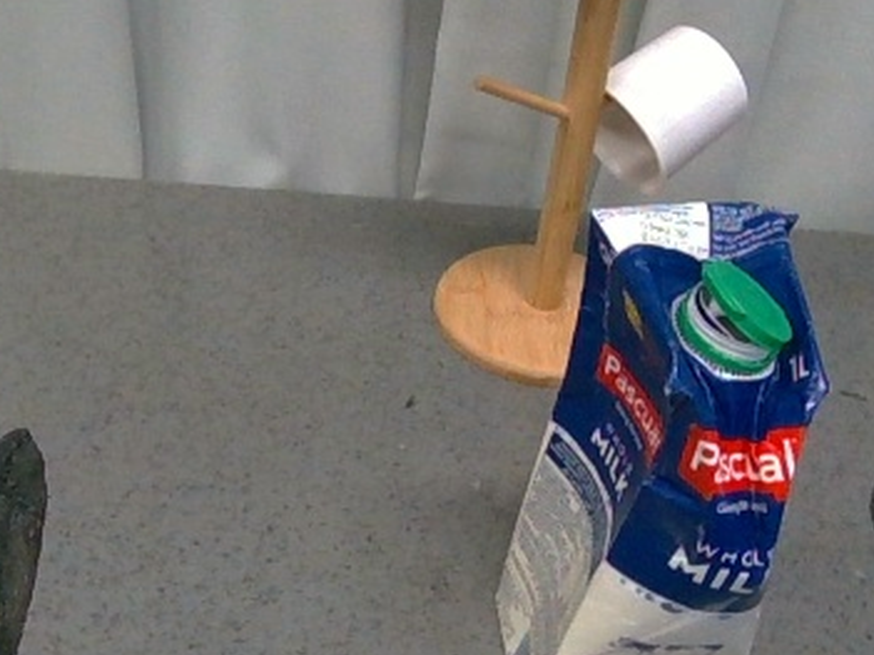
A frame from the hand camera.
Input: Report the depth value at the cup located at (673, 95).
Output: 51.1 centimetres
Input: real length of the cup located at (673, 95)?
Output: 8.7 centimetres
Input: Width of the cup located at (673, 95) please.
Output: 6.2 centimetres
